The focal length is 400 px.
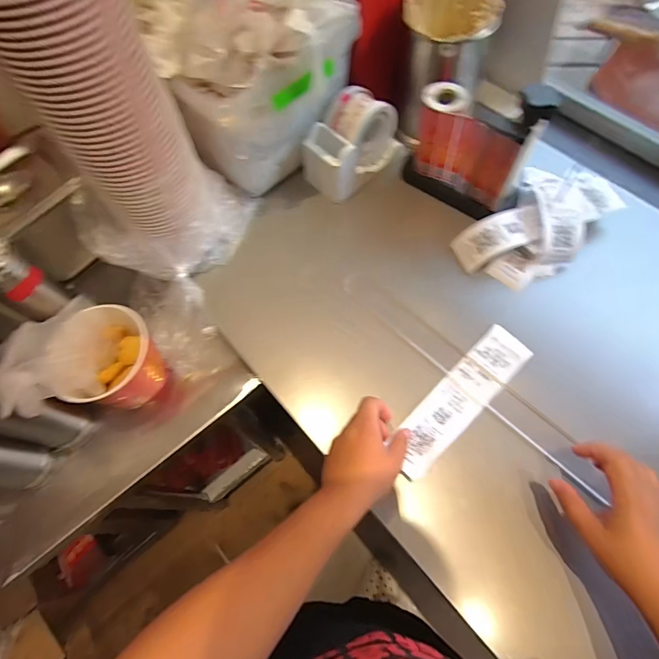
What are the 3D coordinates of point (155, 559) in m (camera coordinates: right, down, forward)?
(-0.533, 0.708, 1.217)

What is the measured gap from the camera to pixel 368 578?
107.9cm

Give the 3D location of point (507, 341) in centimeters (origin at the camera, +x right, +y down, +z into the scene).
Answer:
(23.0, 1.6, 51.2)

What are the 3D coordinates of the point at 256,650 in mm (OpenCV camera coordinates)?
(-51, 225, 278)

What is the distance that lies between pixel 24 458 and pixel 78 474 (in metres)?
0.085

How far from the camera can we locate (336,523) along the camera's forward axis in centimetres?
33.9

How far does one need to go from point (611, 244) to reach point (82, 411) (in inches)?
33.24

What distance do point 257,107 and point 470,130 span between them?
0.897ft

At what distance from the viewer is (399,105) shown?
0.634 metres

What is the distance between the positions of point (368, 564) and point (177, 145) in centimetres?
110.6

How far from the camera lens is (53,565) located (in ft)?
3.023

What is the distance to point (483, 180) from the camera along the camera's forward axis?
1.815 feet

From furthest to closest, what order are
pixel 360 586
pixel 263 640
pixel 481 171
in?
pixel 360 586 > pixel 481 171 > pixel 263 640

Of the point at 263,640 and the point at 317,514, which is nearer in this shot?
the point at 263,640

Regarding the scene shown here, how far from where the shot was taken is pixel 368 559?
109.9 centimetres

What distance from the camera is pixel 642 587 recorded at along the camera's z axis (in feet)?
1.054

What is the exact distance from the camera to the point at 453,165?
22.75 inches

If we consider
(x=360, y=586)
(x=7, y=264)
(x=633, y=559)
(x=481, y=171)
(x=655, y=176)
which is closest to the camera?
(x=633, y=559)

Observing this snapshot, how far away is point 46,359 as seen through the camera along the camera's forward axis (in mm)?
459

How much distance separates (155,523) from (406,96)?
1.266m

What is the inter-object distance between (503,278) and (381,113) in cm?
30.0

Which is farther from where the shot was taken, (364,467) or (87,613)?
(87,613)

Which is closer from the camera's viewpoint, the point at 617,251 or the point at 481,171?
the point at 481,171
